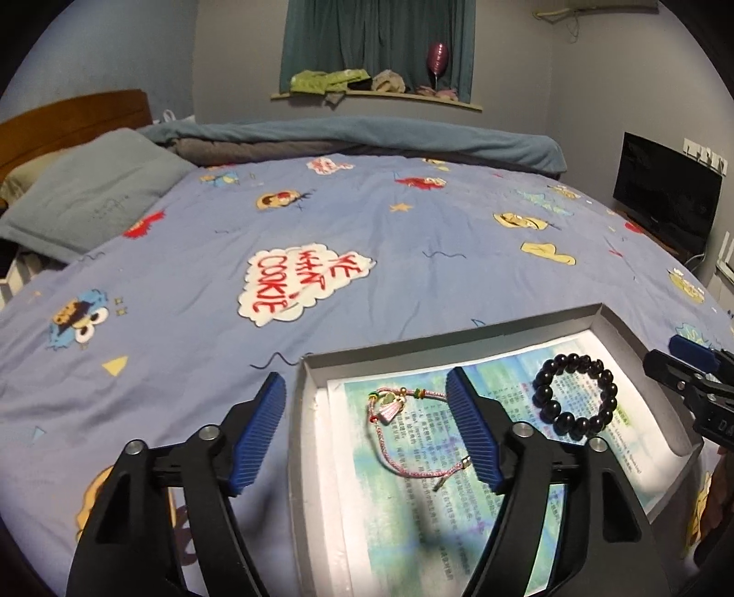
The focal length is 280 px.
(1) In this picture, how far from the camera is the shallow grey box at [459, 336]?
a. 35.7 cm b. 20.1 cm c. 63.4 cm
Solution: b
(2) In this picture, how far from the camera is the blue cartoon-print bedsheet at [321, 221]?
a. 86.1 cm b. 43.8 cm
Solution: b
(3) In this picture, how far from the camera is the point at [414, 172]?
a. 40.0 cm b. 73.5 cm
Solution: b
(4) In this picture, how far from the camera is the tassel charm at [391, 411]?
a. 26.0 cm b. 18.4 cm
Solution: b
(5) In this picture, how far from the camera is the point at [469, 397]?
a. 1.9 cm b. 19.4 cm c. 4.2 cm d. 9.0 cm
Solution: d
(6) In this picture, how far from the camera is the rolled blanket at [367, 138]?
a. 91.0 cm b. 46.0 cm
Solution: a
